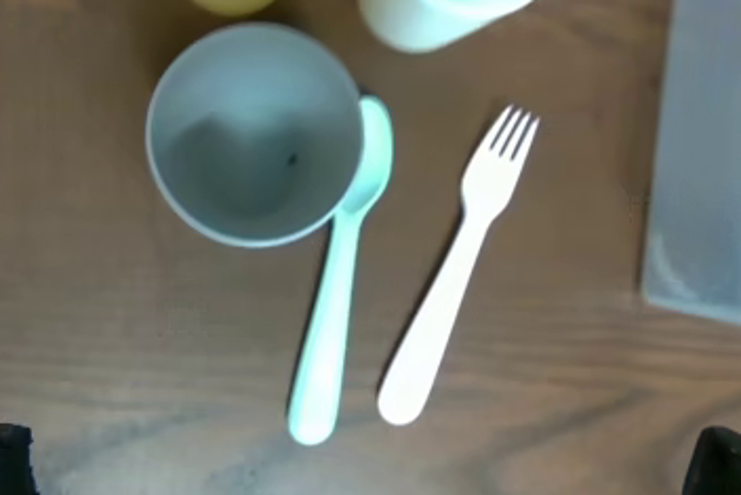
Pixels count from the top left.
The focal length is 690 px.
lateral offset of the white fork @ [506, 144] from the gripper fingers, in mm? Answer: Approximately 78 millimetres to the right.
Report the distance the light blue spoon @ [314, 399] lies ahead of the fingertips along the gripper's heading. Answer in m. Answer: 0.176 metres or so.
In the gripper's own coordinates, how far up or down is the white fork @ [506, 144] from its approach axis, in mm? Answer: The gripper's vertical error to the white fork @ [506, 144], expressed in its own frame, is 43 millimetres down.
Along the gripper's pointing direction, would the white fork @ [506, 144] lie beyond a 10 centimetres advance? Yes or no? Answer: Yes.
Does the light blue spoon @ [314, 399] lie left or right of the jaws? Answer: Looks like left.
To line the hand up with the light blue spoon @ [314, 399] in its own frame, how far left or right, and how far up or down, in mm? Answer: Shift 16 millimetres to the left and 139 millimetres down.
